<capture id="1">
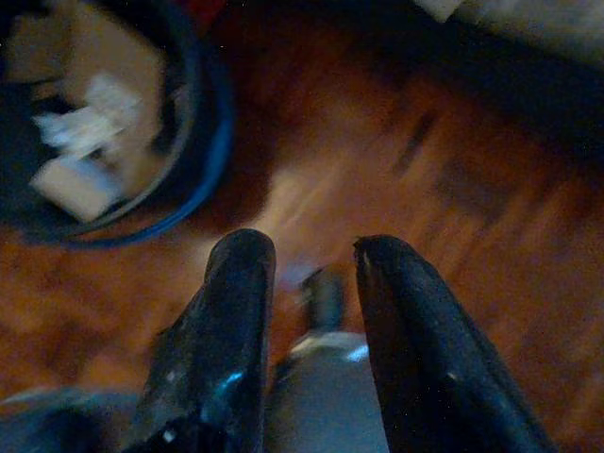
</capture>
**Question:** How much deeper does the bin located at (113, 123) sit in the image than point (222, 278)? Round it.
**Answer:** 18in

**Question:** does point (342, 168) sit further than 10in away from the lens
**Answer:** Yep

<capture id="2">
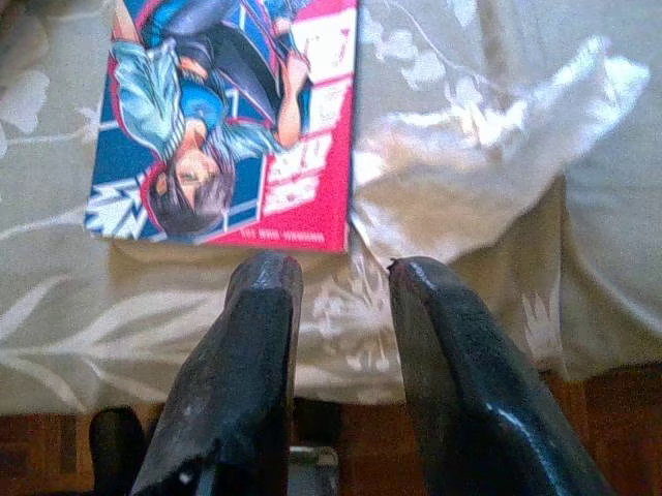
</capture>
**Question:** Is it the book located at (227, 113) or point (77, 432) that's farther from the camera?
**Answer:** Point (77, 432)

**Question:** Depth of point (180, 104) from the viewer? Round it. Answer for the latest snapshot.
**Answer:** 10in

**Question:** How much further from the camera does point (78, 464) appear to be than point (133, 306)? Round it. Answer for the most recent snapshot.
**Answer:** 17in

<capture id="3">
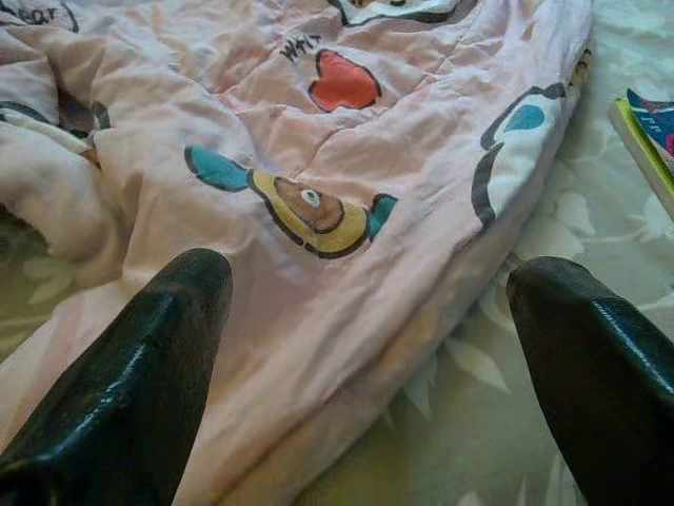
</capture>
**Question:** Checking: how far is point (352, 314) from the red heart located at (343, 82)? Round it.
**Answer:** 10in

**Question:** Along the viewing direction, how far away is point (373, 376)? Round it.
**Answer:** 8in

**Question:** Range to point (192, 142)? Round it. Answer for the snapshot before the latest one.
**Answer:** 10in

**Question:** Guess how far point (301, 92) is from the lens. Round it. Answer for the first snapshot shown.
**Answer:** 26in

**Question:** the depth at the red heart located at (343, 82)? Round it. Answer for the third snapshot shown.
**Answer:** 15in

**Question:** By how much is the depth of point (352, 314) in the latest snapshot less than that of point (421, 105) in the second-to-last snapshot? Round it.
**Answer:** 2in

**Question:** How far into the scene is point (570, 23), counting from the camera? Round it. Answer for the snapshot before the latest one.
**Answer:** 11in

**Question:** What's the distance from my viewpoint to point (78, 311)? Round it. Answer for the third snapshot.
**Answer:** 8in

